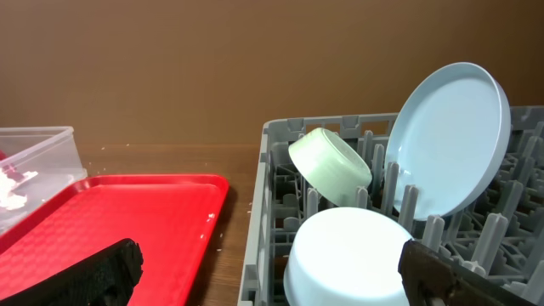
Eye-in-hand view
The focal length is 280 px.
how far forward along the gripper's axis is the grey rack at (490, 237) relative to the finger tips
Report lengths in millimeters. Approx. 125 mm.
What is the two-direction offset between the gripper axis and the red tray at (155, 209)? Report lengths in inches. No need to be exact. Aligning the claw with the red tray at (155, 209) in the tool frame takes 7 in to the left and 8 in down.
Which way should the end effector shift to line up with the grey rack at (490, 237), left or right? From what I can see, right.
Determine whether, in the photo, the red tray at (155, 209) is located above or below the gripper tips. In the photo, the red tray at (155, 209) is above the gripper tips.
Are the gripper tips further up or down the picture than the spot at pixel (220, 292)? In the picture, the gripper tips appear further up.
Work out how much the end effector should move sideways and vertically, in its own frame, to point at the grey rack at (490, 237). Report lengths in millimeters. Shift 202 mm to the right and 104 mm down.
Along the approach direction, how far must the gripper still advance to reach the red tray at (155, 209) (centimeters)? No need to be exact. Looks like 28 cm.
